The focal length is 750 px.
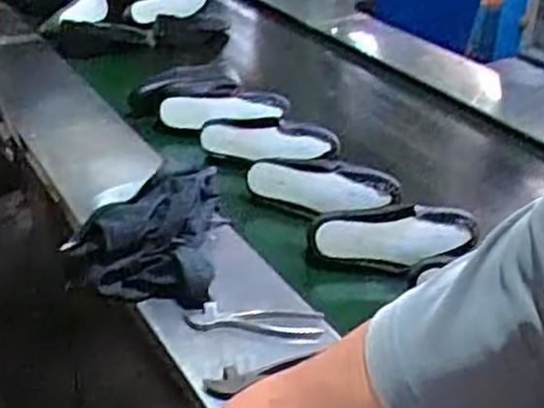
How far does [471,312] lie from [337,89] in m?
1.73

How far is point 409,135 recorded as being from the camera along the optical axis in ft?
6.46

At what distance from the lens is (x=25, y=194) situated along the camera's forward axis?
8.814 feet

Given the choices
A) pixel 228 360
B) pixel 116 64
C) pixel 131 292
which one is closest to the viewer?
pixel 228 360

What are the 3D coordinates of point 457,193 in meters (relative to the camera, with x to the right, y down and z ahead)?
(0.535, -0.029, 2.167)

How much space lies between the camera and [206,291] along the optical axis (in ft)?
3.65

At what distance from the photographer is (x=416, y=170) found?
2039 millimetres

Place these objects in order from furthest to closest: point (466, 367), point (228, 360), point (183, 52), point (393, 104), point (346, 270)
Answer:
point (183, 52) → point (393, 104) → point (346, 270) → point (228, 360) → point (466, 367)

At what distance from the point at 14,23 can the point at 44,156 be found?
75.7 centimetres

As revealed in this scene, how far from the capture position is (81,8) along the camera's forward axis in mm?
2366

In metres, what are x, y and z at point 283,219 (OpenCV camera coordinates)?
(0.022, 0.030, 1.417)

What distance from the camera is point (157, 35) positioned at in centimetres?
244.1

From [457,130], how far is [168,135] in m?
0.83

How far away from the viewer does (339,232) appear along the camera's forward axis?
125.1 cm

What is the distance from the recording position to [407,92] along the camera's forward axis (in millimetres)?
1902

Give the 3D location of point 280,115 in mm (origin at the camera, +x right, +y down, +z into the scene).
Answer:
(19, -197, 1667)

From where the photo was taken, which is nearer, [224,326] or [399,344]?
[399,344]

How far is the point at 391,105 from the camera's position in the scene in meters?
1.88

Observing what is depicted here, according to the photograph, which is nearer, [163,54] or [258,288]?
[258,288]

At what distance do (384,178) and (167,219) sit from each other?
0.46 meters

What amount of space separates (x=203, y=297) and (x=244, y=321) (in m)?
0.08

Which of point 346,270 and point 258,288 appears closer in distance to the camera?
point 258,288

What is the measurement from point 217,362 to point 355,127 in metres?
0.96
